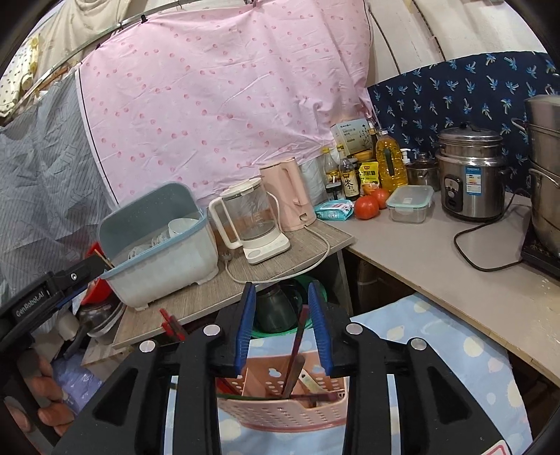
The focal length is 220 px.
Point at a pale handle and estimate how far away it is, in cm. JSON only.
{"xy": [216, 201], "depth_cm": 62.8}
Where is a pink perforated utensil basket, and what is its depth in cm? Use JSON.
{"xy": [280, 416], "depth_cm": 20.4}
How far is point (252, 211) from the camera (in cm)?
67.5
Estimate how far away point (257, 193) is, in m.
0.640
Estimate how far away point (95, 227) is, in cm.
68.0
